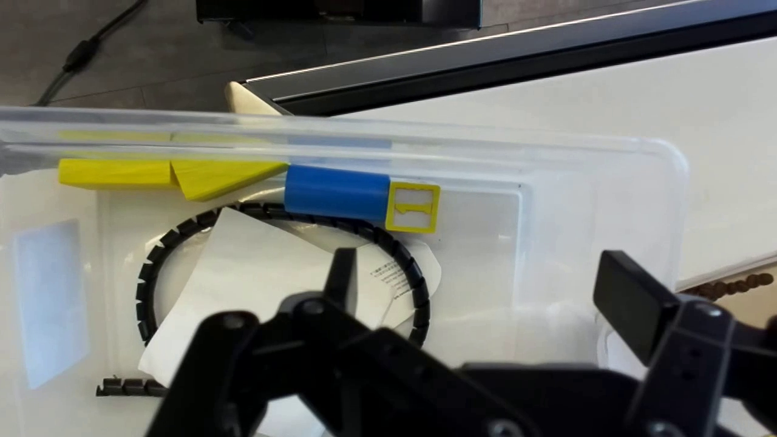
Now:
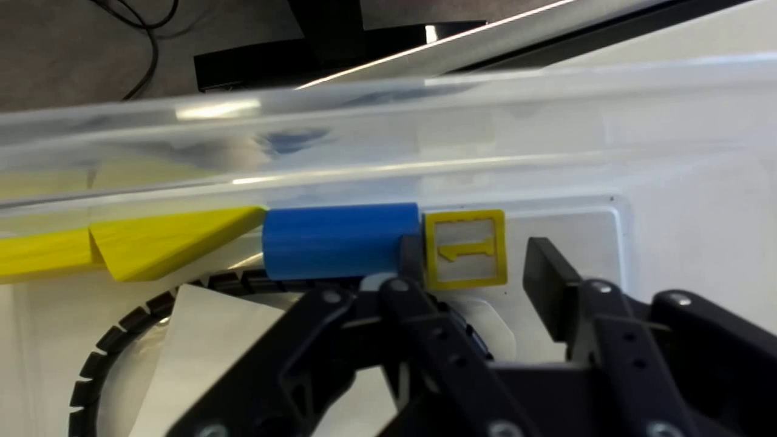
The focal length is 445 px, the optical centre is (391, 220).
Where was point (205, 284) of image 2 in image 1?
[238, 208]
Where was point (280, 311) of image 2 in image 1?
[287, 233]
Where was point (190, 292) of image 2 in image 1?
[228, 213]
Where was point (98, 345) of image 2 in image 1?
[160, 240]
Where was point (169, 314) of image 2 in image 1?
[211, 226]
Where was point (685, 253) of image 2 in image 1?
[559, 228]
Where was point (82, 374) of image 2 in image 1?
[148, 258]
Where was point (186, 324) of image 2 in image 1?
[223, 234]
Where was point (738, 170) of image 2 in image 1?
[603, 178]
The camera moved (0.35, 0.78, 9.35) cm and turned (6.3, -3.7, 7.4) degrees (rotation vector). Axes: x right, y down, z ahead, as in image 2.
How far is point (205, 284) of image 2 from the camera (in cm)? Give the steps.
Same point in image 1: (238, 208)
Lens distortion: small
With the camera's turn undone = (238, 208) rotated by (-6.3, 3.7, -7.4) degrees = (272, 274)
Shift in x = 272 − 205 = 67 px
Pixels from centre = 272 − 391 = -119 px
Depth = (focal length × move right − pixels from centre × move ahead) ÷ shift = (445 × 0.35 − (-119) × 9.35) ÷ 67 = (155.75 − (-1112.65)) ÷ 67 = 1268.4 ÷ 67 = 18.9 cm
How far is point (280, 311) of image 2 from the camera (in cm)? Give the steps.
Same point in image 1: (287, 233)
Lens distortion: small
With the camera's turn undone = (287, 233) rotated by (-6.3, 3.7, -7.4) degrees = (322, 293)
Shift in x = 322 − 280 = 42 px
Pixels from centre = 322 − 391 = -69 px
Depth = (focal length × move right − pixels from centre × move ahead) ÷ shift = (445 × 0.35 − (-69) × 9.35) ÷ 42 = (155.75 − (-645.15)) ÷ 42 = 800.9 ÷ 42 = 19.1 cm
